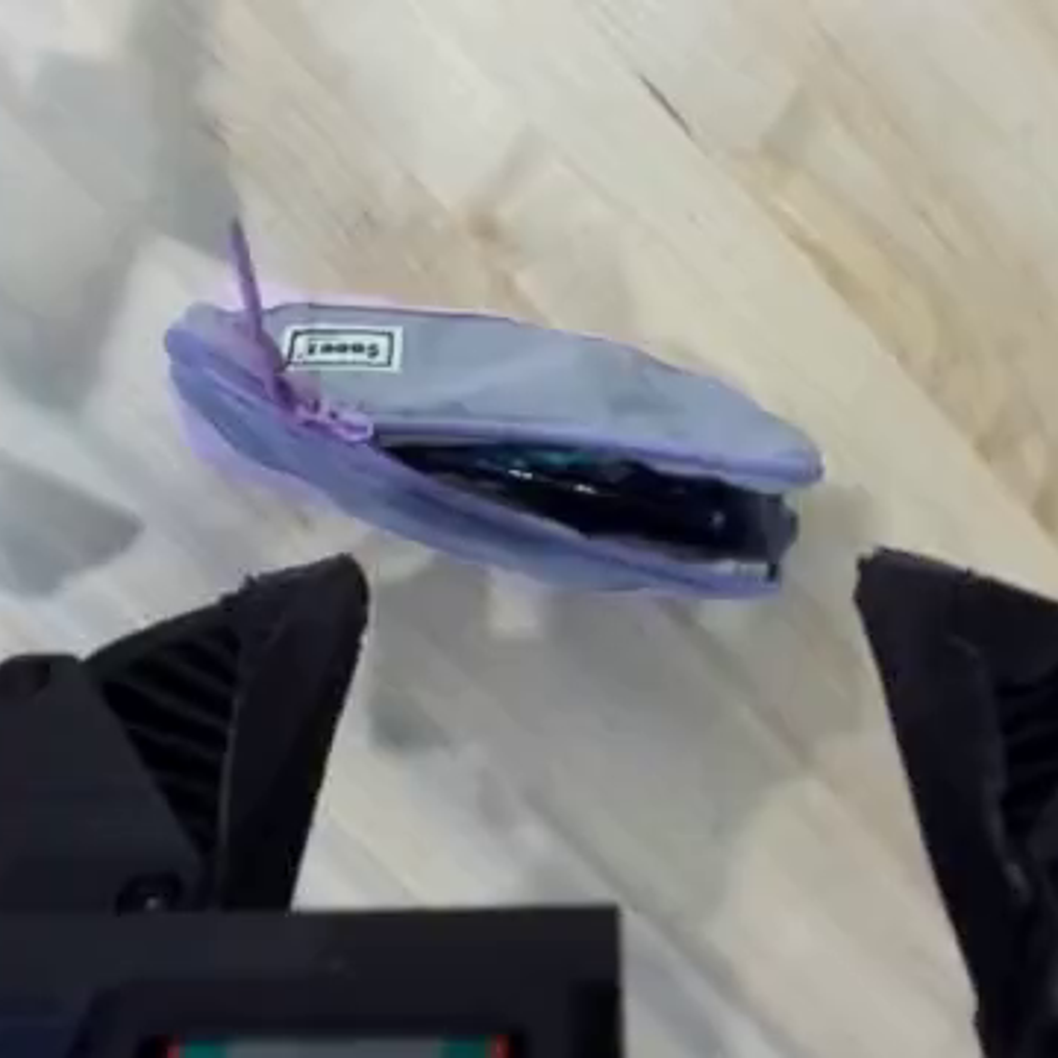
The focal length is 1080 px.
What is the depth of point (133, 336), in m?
0.398
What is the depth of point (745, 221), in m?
0.421
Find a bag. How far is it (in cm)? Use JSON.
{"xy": [553, 456], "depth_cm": 33.1}
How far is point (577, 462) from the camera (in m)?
0.336
